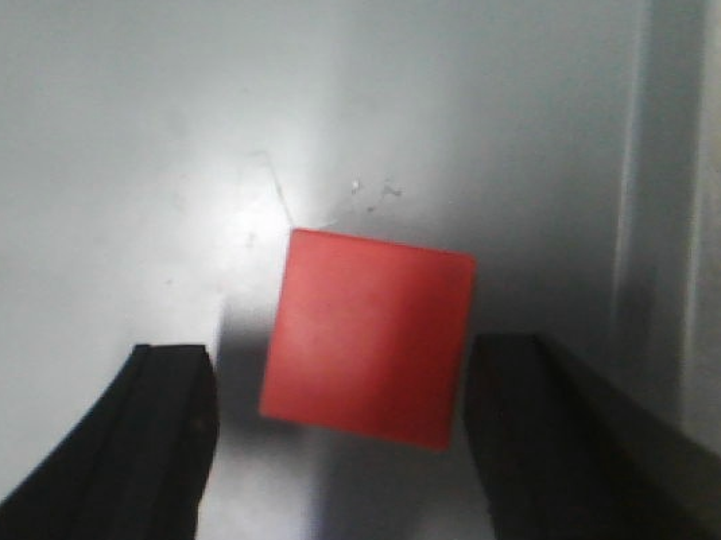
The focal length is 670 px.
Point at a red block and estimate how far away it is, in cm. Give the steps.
Pixel: (364, 360)
Endpoints: (353, 431), (383, 241)
Span in the image = √((383 − 353)² + (431 − 241)²) = 192 px
Physical span ≈ 3.4 cm
Distance from the camera = focal length × physical span ÷ span in the image = 670 × 3.4 ÷ 192 = 11.9 cm
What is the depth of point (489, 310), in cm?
15.5
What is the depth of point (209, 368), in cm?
11.5
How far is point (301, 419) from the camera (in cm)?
12.1
